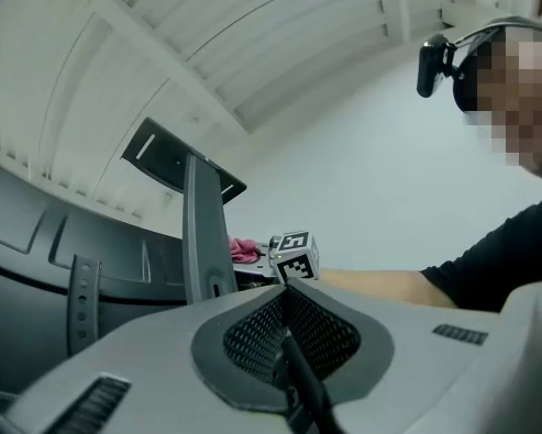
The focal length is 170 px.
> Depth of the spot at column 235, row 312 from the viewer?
The spot at column 235, row 312 lies at roughly 7.5 centimeters from the camera.
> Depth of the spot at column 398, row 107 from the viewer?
The spot at column 398, row 107 lies at roughly 71.6 centimeters from the camera.
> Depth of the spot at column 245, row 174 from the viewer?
The spot at column 245, row 174 lies at roughly 114.8 centimeters from the camera.
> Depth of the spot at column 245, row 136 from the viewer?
The spot at column 245, row 136 lies at roughly 127.9 centimeters from the camera.
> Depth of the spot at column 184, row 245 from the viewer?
The spot at column 184, row 245 lies at roughly 17.6 centimeters from the camera.
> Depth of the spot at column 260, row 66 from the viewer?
The spot at column 260, row 66 lies at roughly 96.9 centimeters from the camera.
